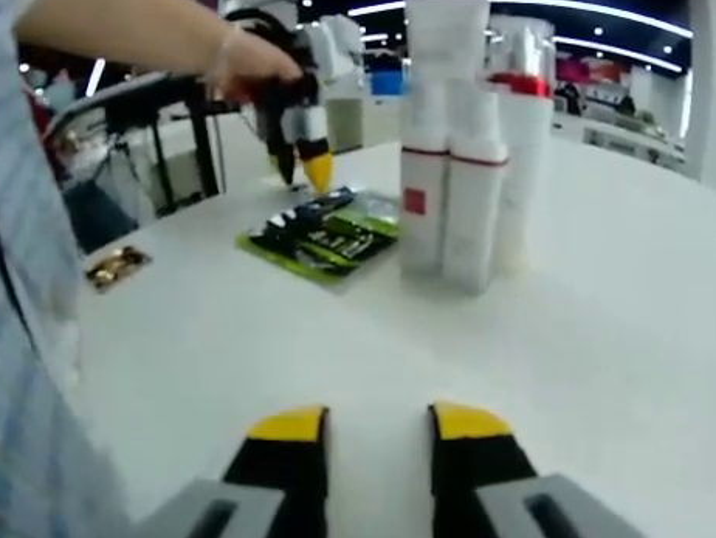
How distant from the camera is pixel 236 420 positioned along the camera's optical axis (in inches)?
4.82

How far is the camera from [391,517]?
86 mm

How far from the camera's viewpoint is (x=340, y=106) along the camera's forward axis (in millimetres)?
3140

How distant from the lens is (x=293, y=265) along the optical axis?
22.3 cm

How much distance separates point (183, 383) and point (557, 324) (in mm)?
203

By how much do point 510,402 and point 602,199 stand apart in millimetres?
365

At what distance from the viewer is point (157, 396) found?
13.0cm

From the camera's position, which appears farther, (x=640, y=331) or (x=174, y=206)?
(x=174, y=206)

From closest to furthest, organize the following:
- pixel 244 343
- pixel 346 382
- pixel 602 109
pixel 346 382 < pixel 244 343 < pixel 602 109

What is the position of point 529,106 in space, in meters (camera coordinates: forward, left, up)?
(0.145, -0.093, 0.091)

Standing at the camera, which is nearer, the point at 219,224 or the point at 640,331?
the point at 640,331

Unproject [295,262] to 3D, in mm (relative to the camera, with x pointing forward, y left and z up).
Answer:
(226, 44, 4)

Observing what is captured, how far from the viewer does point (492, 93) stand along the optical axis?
0.437ft

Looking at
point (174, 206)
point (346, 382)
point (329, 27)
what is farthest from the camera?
point (174, 206)

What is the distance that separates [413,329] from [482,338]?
37mm

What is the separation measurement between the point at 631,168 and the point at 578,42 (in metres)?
4.99

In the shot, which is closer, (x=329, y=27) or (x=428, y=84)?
(x=428, y=84)

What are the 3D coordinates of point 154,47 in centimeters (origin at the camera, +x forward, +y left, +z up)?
(19.3, 18.4, 19.2)

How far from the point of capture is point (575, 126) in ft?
5.48

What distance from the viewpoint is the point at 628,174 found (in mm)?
476

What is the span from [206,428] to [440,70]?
237 mm

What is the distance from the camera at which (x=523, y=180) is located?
0.17 metres

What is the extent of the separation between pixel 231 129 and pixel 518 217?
193.8 centimetres
